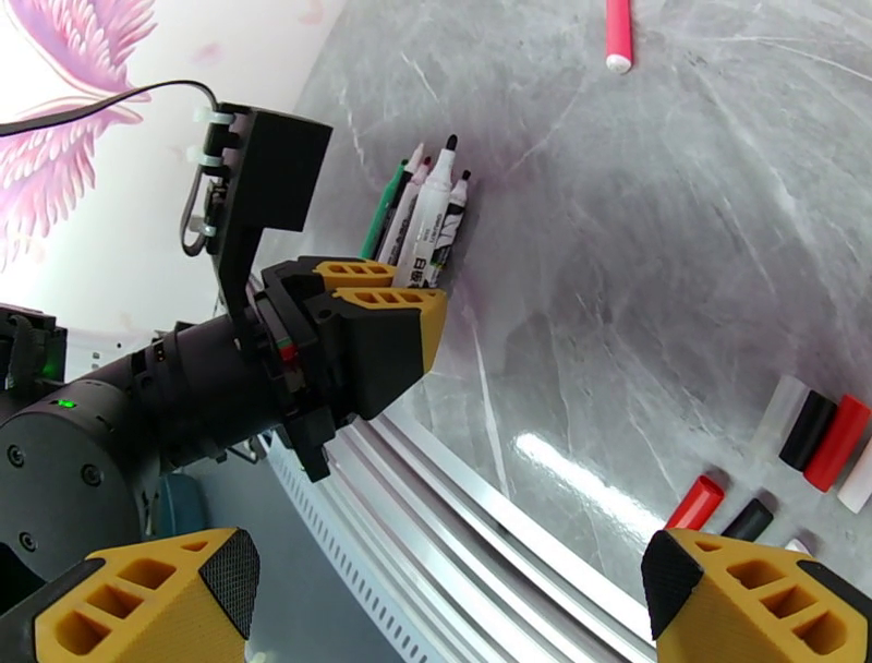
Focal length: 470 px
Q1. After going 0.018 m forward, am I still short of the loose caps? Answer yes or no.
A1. Yes

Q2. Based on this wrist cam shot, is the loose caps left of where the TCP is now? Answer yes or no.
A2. No

